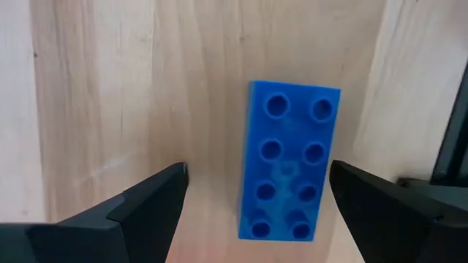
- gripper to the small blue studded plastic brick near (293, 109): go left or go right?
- Right!
